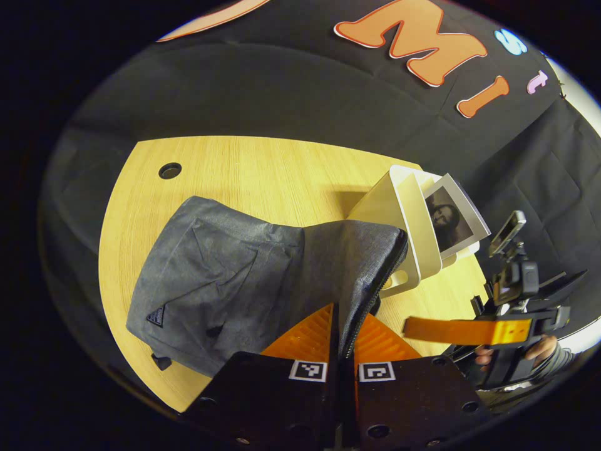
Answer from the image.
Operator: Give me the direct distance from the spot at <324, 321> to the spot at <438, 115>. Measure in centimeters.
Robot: about 78.7 centimeters
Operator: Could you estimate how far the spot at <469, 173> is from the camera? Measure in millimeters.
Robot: about 850 millimeters
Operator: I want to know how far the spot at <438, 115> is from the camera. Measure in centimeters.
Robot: about 48.4 centimeters
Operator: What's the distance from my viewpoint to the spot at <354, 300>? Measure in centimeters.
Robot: about 10.4 centimeters
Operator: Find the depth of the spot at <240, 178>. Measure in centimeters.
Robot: about 45.2 centimeters
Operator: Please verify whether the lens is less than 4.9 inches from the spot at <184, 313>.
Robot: no
